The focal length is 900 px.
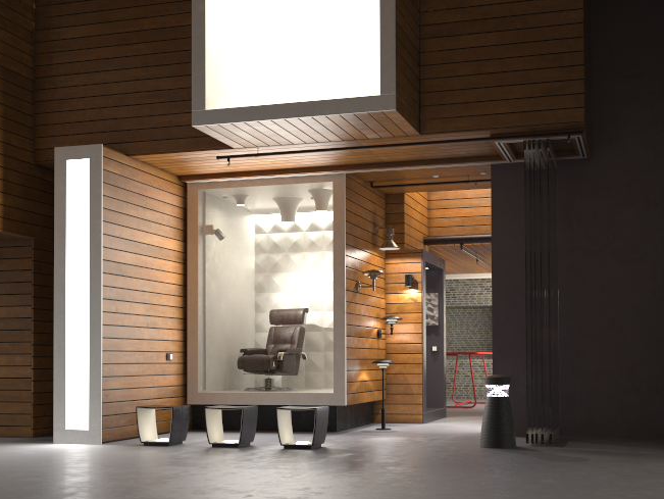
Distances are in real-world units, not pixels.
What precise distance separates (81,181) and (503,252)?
4.57 meters

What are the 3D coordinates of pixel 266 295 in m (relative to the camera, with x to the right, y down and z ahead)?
(-0.90, 0.64, 12.58)

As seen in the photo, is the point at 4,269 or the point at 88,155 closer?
the point at 88,155

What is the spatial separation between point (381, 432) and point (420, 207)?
3826 millimetres

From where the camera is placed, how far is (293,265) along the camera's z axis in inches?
491

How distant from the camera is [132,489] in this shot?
5.92 meters

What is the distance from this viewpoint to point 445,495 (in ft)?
17.9

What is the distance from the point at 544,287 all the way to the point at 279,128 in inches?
119

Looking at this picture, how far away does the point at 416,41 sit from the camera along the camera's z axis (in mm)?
9058

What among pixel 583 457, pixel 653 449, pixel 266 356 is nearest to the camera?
pixel 583 457

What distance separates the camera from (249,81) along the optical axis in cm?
978

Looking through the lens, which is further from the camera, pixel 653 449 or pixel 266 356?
pixel 266 356

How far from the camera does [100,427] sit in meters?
9.28

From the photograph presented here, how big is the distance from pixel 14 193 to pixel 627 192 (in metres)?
6.62

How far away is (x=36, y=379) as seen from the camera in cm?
1024

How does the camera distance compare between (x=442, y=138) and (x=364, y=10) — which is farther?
(x=364, y=10)

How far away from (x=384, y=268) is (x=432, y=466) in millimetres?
5372

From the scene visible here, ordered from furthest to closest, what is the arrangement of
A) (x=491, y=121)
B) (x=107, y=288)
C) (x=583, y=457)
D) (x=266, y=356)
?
1. (x=266, y=356)
2. (x=107, y=288)
3. (x=491, y=121)
4. (x=583, y=457)

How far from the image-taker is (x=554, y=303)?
909cm

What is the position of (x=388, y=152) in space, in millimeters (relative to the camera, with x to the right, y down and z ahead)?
(606, -1030, 9802)

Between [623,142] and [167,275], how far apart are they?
5377 mm

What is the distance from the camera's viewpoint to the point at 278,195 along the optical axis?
37.9 ft

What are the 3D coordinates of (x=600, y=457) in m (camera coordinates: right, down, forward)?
(2.28, 1.76, 7.43)
